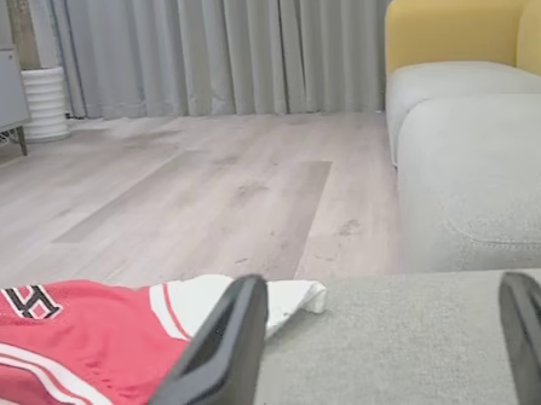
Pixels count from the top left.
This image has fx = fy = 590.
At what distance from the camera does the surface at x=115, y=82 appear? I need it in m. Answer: 3.93 m
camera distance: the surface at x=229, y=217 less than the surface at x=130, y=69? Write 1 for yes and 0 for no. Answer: 1
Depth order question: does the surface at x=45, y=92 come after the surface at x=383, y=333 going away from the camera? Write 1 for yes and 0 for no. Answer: 1
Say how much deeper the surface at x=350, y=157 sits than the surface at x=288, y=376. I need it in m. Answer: 2.16 m
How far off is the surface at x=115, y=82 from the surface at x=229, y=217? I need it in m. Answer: 2.35 m
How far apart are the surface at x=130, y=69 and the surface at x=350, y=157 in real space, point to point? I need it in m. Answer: 1.93 m
